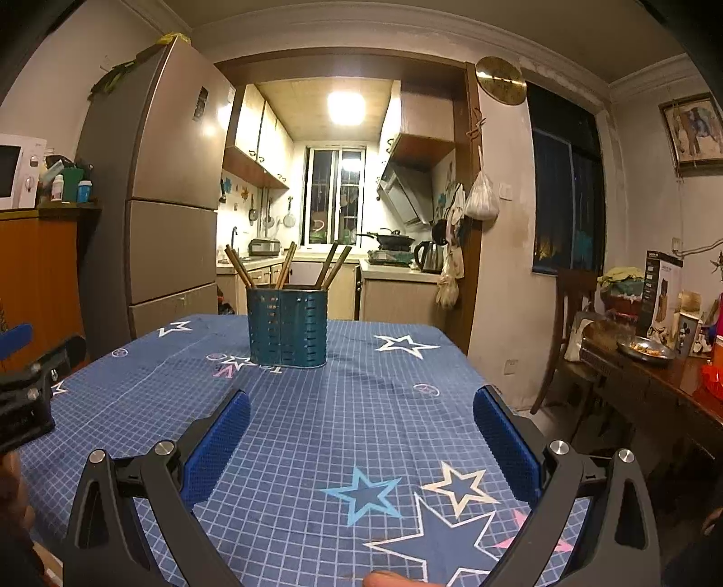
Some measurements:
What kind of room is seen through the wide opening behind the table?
It is a kitchen with cabinets, a stove and a window.
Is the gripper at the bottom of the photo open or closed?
The gripper is open, with its two jaws spread wide apart.
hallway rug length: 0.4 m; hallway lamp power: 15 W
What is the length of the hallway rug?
The hallway rug is 0.4 m long.
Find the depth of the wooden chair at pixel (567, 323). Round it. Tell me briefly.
Estimated at 137 centimeters.
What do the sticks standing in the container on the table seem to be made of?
They seem to be made of wood.
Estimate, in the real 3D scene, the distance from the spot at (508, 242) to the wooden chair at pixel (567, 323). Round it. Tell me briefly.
The distance is about 66 centimeters.
